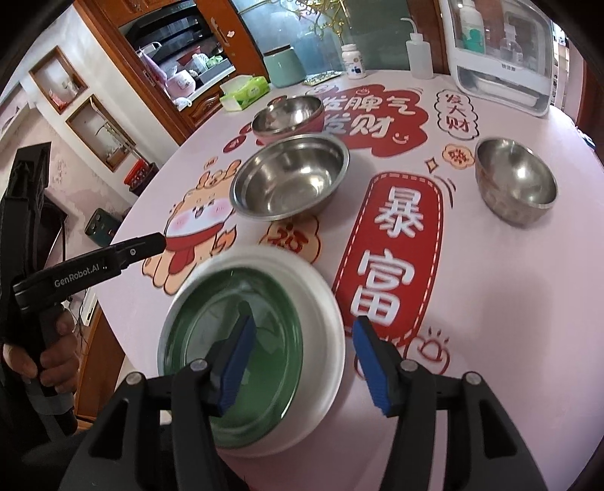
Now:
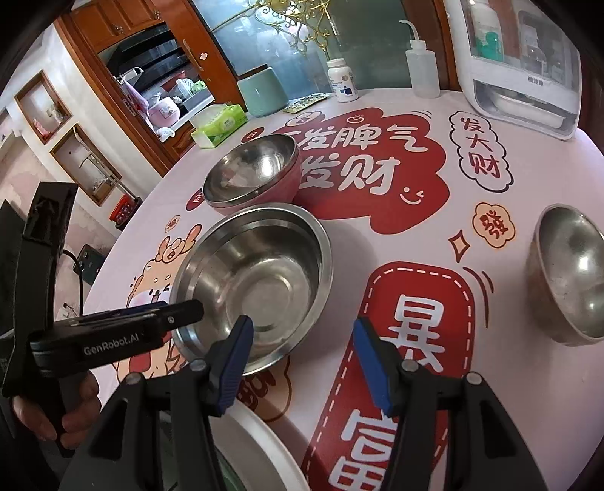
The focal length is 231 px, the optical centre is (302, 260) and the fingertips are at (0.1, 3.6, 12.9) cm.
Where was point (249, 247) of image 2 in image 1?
[289, 162]
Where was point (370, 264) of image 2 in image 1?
[371, 172]
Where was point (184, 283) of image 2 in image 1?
[239, 184]
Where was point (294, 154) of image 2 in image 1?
[320, 108]
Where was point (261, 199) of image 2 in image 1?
[298, 132]
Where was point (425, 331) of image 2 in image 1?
[409, 206]
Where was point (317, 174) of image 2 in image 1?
[333, 125]
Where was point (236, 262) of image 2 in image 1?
[278, 171]
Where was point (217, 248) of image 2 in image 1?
[264, 163]
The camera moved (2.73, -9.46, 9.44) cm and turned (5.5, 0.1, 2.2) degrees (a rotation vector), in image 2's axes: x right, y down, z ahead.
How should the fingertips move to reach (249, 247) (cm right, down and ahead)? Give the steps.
Same point in image 1: (289, 162)
Lens distortion: too large to triangulate
Estimated depth ≈ 22.5 cm
Right of the camera ≈ -5.3 cm
Down from the camera ≈ -1.2 cm
Offset = (right, down, depth) − fingertips = (-5.3, -1.2, 22.5) − (0.1, 3.6, 12.9) = (-5.4, -4.8, 9.6) cm
Between the fingers? no
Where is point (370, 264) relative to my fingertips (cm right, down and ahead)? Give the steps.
Same point in image 1: (371, 172)
Lens distortion: too large to triangulate
Estimated depth ≈ 19.3 cm
Right of the camera = (x − centre x) × depth / focal length = (370 − 302) × 19.3 / 231 = 5.7 cm
Down from the camera = (y − centre y) × depth / focal length = (264 − 260) × 19.3 / 231 = 0.3 cm
Offset = (right, down, depth) − fingertips = (5.7, 0.3, 19.3) − (0.1, 3.6, 12.9) = (5.6, -3.3, 6.4) cm
Between the fingers? no
